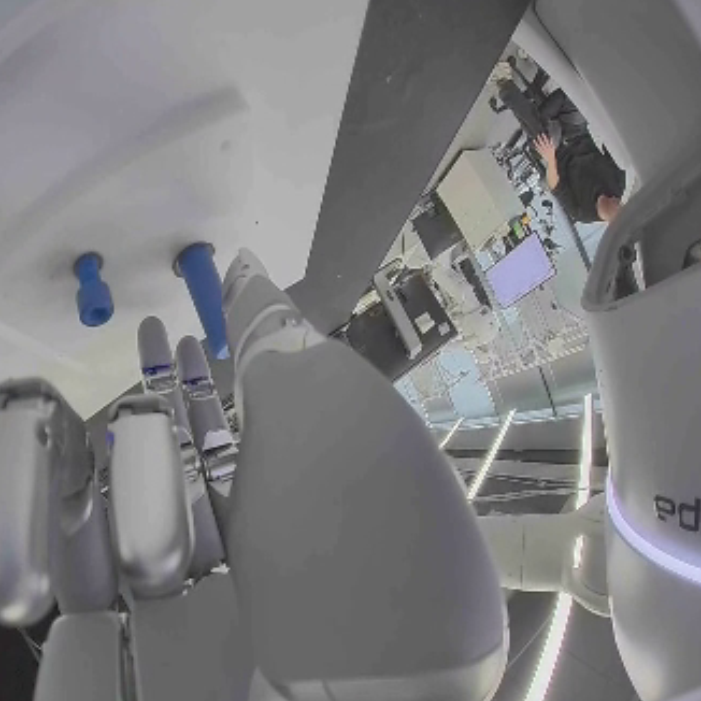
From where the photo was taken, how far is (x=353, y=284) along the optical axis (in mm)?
381

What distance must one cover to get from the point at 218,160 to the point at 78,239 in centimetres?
5.7

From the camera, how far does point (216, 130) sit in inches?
3.34

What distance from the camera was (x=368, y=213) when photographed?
0.778ft

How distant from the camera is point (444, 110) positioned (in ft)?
0.565

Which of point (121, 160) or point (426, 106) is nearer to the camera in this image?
point (121, 160)

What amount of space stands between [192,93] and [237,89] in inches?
0.65

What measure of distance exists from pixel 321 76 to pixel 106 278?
11.1 cm

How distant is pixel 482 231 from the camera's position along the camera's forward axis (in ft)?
6.547

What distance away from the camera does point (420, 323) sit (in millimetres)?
1360

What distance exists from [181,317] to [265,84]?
0.123 metres

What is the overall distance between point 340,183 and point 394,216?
4.38 inches

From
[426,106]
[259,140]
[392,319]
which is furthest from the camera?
[392,319]

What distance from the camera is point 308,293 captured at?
0.303m

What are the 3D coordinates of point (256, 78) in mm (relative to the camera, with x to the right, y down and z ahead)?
(-27, -75, 81)

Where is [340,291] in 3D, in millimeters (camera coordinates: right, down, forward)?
(-11, -60, 369)

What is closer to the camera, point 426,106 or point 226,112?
point 226,112

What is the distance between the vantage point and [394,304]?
51.18 inches

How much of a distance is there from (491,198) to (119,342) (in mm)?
2209

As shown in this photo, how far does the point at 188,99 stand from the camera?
2.69 inches

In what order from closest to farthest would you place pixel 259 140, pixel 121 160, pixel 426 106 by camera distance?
pixel 121 160, pixel 259 140, pixel 426 106

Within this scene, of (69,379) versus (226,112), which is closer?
(226,112)

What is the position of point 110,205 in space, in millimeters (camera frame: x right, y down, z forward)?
(-77, -43, 71)
